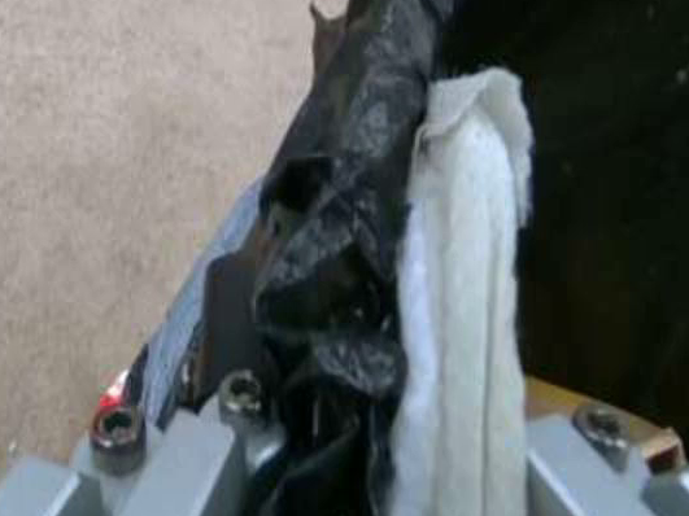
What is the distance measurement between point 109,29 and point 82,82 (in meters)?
0.107

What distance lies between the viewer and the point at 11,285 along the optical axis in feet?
1.841

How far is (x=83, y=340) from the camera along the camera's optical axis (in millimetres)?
566

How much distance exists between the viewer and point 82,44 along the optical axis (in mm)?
786

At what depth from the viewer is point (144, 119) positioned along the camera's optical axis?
0.762 m

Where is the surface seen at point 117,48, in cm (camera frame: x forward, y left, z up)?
(81.0, 30.2, 21.0)

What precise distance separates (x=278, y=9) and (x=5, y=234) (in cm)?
57.6

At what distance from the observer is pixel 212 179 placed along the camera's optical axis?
2.483 feet

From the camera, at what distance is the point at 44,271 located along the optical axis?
23.06 inches

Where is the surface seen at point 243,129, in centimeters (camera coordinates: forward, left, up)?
(83.5, 13.6, 13.0)

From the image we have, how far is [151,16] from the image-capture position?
881 mm

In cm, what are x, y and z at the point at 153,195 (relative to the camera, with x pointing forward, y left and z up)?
(70.2, 21.8, 5.5)

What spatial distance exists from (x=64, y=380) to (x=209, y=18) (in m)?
0.536

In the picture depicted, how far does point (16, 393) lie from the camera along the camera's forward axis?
511 millimetres

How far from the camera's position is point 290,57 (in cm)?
97.0
